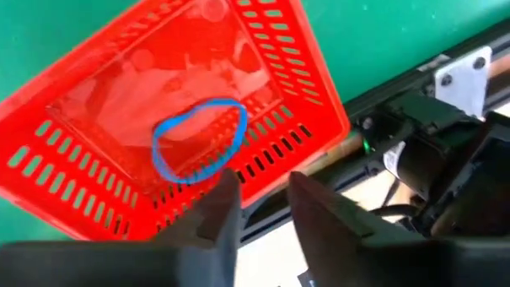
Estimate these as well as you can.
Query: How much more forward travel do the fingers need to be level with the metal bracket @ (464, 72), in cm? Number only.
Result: 11.9
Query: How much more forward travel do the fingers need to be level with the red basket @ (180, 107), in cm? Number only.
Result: 7.9
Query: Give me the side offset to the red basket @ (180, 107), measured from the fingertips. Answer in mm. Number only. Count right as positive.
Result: -51
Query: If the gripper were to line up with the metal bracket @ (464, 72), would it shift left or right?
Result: right
